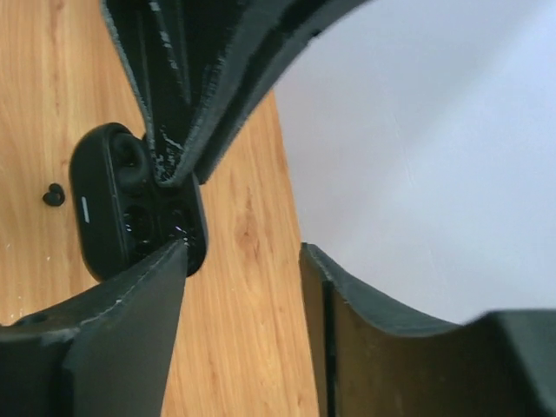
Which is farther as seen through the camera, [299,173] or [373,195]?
[299,173]

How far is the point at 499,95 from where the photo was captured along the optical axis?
1.807 ft

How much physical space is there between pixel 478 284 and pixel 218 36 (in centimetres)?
55.3

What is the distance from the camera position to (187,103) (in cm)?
13.7

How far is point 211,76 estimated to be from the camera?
126 mm

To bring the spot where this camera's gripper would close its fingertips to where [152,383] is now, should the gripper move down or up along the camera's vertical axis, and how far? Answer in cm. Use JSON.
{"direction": "down", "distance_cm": 3.4}

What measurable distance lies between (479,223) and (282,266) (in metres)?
0.325

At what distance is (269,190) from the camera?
719 mm

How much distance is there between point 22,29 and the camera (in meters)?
0.433

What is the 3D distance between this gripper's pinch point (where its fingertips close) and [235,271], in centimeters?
45.6

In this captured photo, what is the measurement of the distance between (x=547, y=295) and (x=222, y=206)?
470 mm

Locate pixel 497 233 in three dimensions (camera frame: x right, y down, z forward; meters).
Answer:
(0.309, 0.035, 0.541)

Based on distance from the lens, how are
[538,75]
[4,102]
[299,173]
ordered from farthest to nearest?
[299,173], [538,75], [4,102]

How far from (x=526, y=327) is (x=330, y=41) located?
79.5cm

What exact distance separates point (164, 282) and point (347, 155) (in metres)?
0.619

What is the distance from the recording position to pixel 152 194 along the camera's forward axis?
0.148 m

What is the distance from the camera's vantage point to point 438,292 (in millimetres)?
585

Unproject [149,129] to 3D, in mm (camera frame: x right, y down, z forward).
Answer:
(-52, -32, 149)

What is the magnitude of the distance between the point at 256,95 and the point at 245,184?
527 millimetres

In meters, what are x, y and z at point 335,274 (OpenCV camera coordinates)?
(0.017, 0.019, 0.110)

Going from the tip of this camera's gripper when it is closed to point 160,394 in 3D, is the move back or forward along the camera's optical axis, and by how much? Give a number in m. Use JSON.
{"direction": "back", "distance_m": 0.034}

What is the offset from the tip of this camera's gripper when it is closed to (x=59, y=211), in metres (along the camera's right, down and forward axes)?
(-0.235, -0.014, 0.262)

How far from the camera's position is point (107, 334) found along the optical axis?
0.075 metres

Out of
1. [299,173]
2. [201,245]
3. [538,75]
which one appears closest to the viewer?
[201,245]

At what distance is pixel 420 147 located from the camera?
2.028 ft

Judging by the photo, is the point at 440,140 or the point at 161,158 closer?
the point at 161,158

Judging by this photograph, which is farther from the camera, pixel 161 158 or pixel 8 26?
pixel 8 26
